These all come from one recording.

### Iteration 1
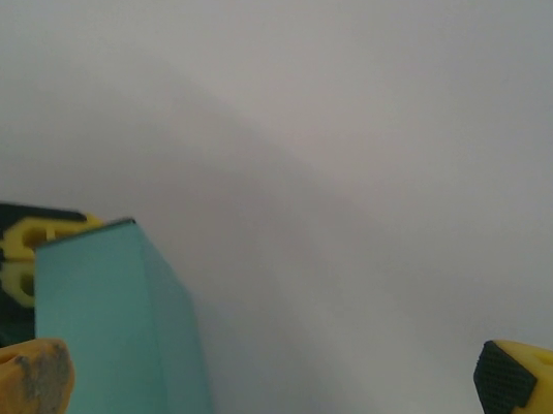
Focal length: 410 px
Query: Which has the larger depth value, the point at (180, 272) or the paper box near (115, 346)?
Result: The point at (180, 272).
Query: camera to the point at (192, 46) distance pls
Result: Approx. 34.7 cm.
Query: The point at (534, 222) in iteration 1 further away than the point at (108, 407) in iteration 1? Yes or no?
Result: Yes.

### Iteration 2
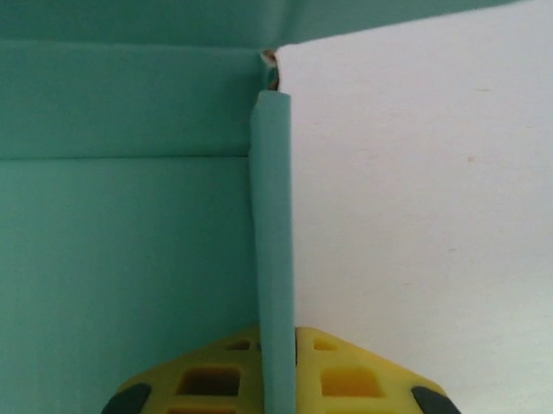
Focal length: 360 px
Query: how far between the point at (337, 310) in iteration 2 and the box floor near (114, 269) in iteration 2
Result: Approx. 5.7 cm.
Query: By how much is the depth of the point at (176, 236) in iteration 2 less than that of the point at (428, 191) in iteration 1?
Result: 18.5 cm.
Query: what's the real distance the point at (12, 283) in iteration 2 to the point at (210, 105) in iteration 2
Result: Approx. 6.0 cm.
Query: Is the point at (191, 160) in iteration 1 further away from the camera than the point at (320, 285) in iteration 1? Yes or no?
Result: Yes.
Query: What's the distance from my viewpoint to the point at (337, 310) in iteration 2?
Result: Approx. 9.6 cm.
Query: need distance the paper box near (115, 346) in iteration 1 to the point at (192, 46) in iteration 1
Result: Approx. 28.0 cm.
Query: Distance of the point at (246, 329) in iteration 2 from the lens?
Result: Approx. 8.9 cm.
